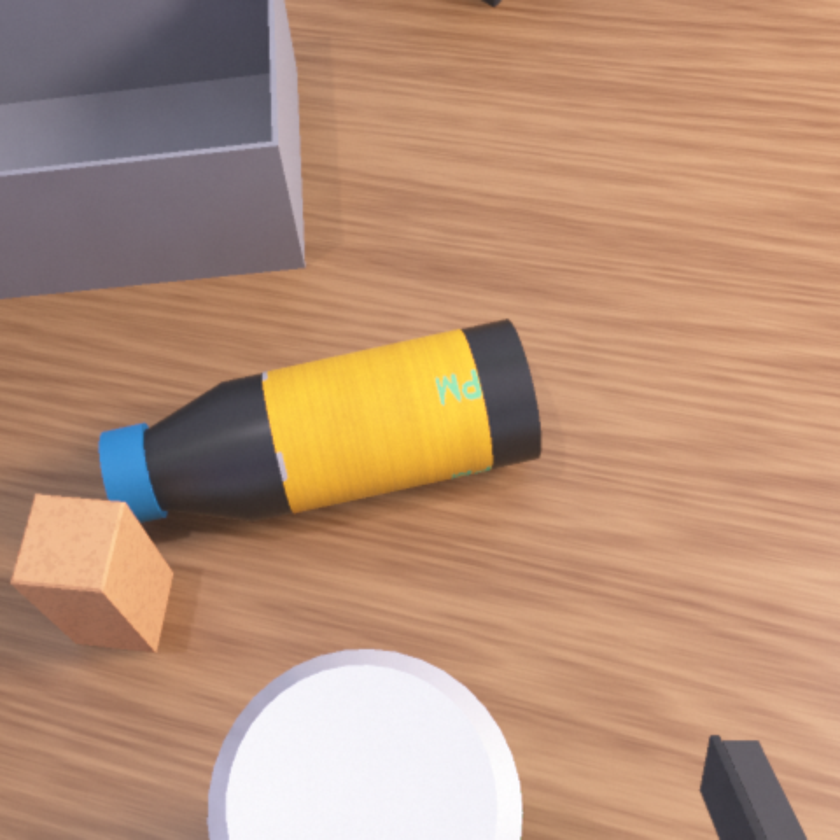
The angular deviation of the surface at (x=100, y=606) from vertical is 0°.
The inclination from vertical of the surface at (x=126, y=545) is 0°.
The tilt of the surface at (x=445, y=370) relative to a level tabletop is 0°.
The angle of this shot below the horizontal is 62°.
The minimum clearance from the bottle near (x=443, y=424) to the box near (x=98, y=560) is 7 mm.
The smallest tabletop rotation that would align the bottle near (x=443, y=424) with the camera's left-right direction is 13°.
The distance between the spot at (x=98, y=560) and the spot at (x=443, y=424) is 104 mm.
